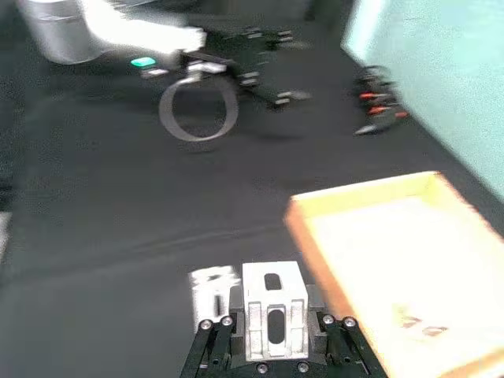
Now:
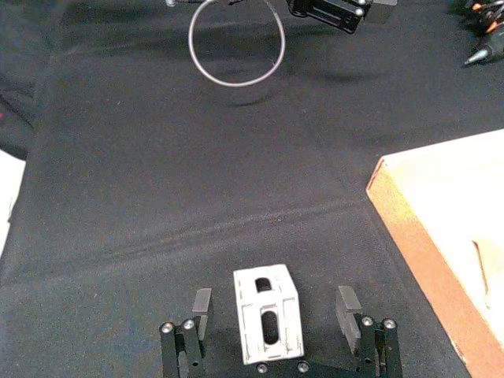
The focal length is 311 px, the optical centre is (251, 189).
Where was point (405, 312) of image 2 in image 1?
hidden
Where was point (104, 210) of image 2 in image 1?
[89, 228]
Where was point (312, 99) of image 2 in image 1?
[251, 151]
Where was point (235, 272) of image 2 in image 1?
[193, 272]
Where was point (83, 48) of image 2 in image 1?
[64, 96]
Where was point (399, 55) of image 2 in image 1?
[314, 123]
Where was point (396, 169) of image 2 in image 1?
[305, 203]
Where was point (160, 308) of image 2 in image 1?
[136, 298]
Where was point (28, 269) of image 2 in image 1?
[25, 272]
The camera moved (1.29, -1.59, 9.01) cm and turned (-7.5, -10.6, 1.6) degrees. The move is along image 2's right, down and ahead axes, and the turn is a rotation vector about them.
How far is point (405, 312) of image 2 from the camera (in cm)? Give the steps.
Same point in image 1: hidden, so can't triangulate
Depth ≈ 19.1 cm
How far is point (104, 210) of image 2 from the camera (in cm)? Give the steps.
Same point in image 1: (89, 228)
Lens distortion: small
Without the rotation = (89, 228) rotated by (7.5, 10.6, -1.6) degrees = (158, 189)
Disparity in x = 158 − 104 = 54 px
Pixels from centre = 158 − 251 = -93 px
Depth = (focal length × move right − pixels from centre × move ahead) ÷ disparity = (311 × 1.29 − (-93) × 9.01) ÷ 54 = (401.19 − (-837.93)) ÷ 54 = 1239.12 ÷ 54 = 22.9 cm
